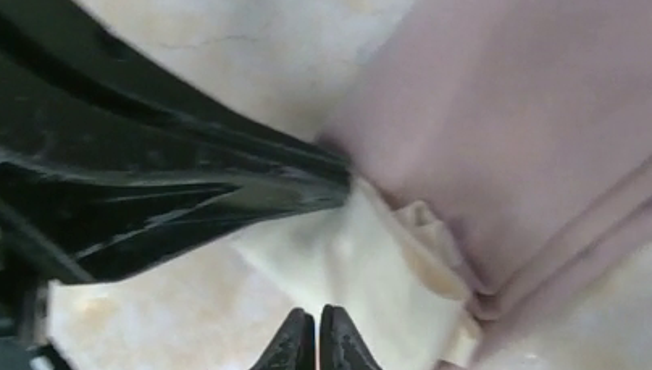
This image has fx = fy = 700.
which of pixel <44, 20> and pixel <473, 109> does the camera see from farther away
Answer: pixel <473, 109>
Distance of pixel <113, 218> from camera < 40cm? Reply YES or NO.
Answer: YES
Estimate depth: pixel <422, 243>. Answer in centimetres. A rough figure will do. Just the number.
Answer: 19
So which is further, pixel <8, 29> or pixel <154, 277>?
Answer: pixel <154, 277>
Roughly how far is pixel <8, 29> from pixel <113, 218> in the actual scene? Answer in centimetres. A rough figure will do. Just the number.
Answer: 6
How far into the scene is pixel <281, 186>, counting from the camera? Answer in centimetres. A rough figure will do. Just the number.
Answer: 19
